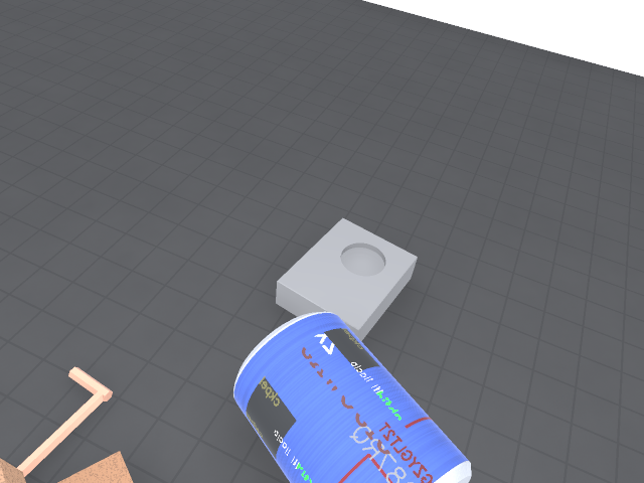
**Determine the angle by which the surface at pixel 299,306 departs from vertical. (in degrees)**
Approx. 0°

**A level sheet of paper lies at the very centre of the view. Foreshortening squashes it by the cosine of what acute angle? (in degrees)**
Approx. 46°

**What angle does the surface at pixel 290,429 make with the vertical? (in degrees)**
Approx. 35°

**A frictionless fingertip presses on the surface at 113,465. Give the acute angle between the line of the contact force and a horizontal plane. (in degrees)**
Approx. 90°

